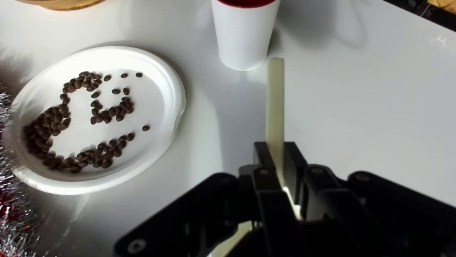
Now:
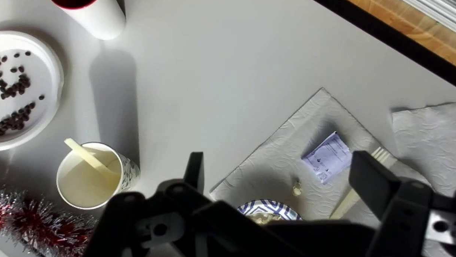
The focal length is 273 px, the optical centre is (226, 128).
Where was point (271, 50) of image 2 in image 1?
out of view
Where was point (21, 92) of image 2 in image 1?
[119, 117]
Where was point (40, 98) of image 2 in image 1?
[144, 128]
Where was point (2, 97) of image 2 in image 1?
[92, 121]
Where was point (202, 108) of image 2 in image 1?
[389, 170]
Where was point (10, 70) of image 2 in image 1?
[112, 91]
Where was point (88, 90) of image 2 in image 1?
[213, 126]
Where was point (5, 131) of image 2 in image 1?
[83, 167]
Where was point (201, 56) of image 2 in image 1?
[374, 101]
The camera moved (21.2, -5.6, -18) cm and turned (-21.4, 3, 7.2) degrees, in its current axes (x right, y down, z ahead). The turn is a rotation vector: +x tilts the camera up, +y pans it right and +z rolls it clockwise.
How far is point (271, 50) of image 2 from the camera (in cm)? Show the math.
In image 1: out of view, so can't triangulate
Depth ≈ 50.9 cm
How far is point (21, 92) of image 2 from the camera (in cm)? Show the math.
In image 1: (119, 117)
Lens distortion: small
Without the rotation = (119, 117) rotated by (21.4, -3, -7.2) degrees = (85, 24)
Shift in y = 24 - 92 = -68 px
Pixels from centre = 24 - 128 = -104 px
Depth = (focal length * move down - pixels from centre * move ahead) / shift = (273 * (-5.6) - (-104) * (-18)) / (-68) = (-1528.8 - 1872) / (-68) = -3400.8 / (-68) = 50.0 cm
